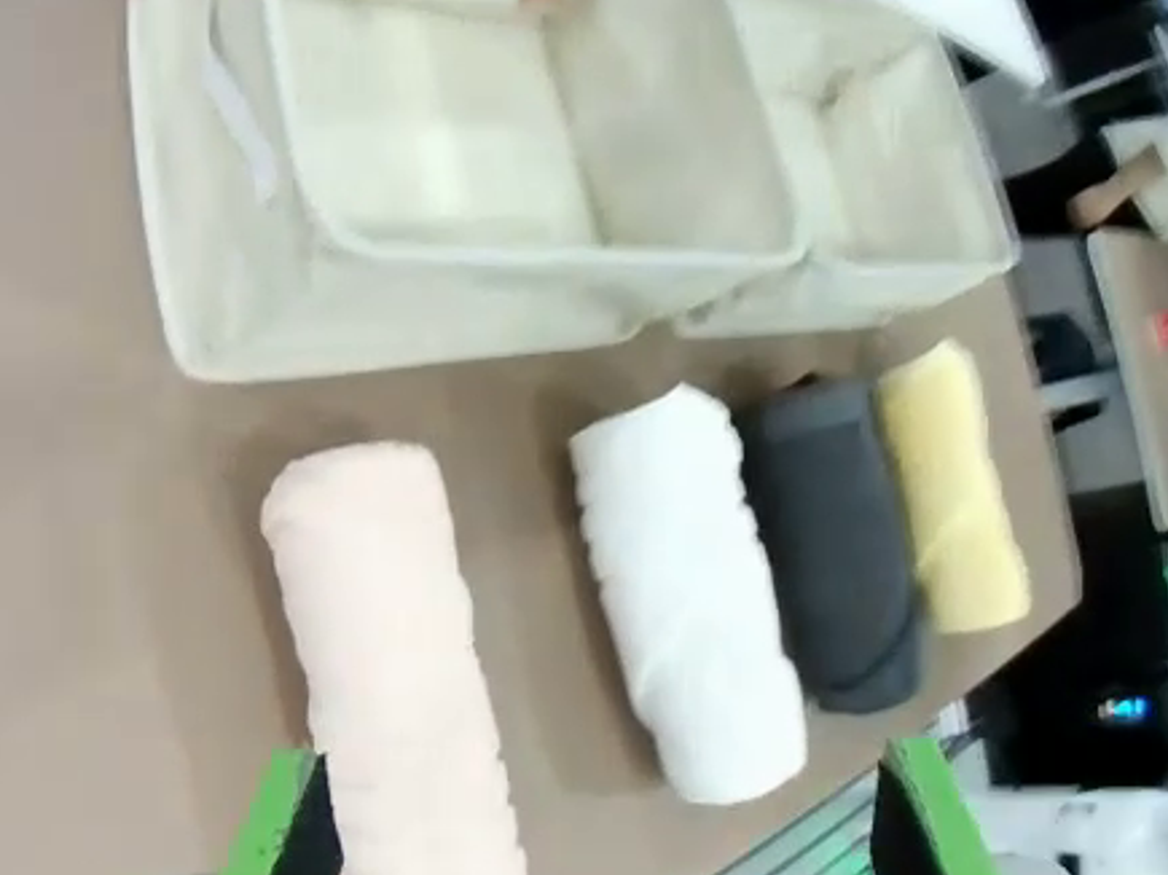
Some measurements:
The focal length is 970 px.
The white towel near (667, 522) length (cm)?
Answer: 20.1cm
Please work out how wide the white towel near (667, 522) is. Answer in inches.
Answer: 3.3in
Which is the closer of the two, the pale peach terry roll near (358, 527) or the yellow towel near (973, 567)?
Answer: the pale peach terry roll
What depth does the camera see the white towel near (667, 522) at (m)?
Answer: 0.472m
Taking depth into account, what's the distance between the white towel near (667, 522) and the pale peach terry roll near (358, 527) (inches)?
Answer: 6.7in
